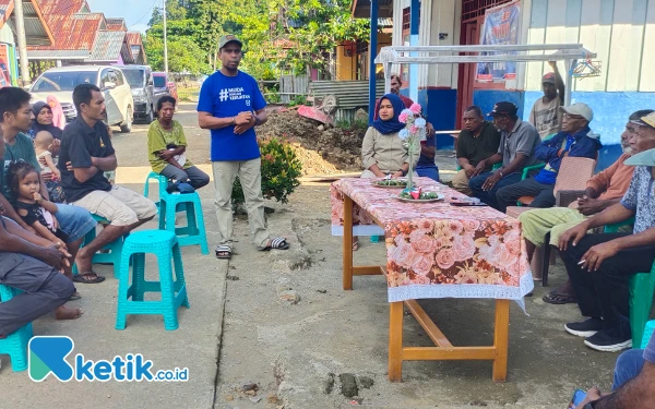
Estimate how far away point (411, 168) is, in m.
4.141
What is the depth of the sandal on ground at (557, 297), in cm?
455.5
